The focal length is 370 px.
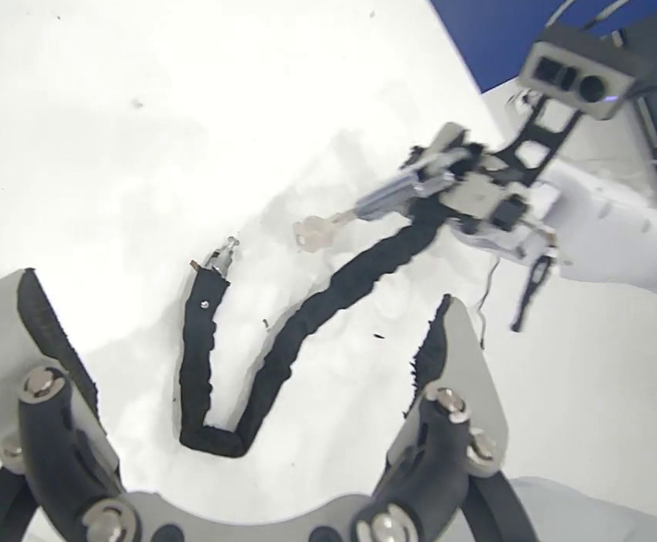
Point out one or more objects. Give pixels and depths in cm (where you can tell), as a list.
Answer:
- worktop (8, 59): 20.8 cm
- key (311, 232): 36.3 cm
- cable lock (317, 307)

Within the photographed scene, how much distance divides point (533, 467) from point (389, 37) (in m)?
2.101

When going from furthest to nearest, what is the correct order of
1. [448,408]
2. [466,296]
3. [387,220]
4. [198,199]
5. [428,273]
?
[466,296] > [428,273] > [387,220] > [198,199] > [448,408]

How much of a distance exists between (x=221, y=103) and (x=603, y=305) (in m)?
2.981

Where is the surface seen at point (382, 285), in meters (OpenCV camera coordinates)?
(0.057, 0.016, 0.422)

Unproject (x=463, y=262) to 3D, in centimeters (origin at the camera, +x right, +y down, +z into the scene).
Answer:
(17.4, -1.1, 52.6)

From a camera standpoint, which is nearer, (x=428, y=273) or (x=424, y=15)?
(x=428, y=273)

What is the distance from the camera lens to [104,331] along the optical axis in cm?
23.2

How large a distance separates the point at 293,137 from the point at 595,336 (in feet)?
9.052

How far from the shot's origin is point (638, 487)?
282.6 cm

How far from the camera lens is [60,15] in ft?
0.767

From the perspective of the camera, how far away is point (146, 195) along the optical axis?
26.4cm

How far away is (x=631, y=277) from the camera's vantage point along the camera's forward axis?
1.428 ft

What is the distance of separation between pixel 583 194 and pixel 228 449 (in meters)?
0.393

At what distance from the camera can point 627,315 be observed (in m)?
2.939

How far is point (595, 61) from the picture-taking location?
249 mm

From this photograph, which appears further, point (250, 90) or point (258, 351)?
point (250, 90)

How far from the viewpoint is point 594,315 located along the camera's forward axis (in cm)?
254.7
